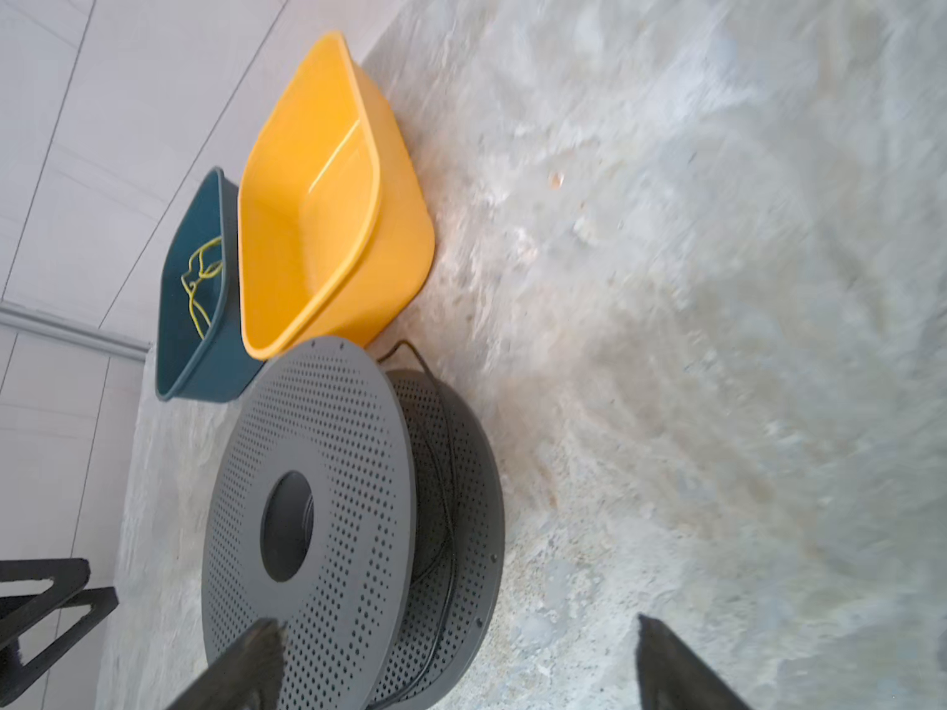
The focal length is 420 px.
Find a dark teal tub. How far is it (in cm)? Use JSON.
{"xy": [205, 370], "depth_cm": 40.5}
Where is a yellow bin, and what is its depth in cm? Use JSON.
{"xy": [338, 240], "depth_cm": 37.6}
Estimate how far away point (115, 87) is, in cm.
46.0
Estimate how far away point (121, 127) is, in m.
0.49
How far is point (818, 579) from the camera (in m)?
0.14
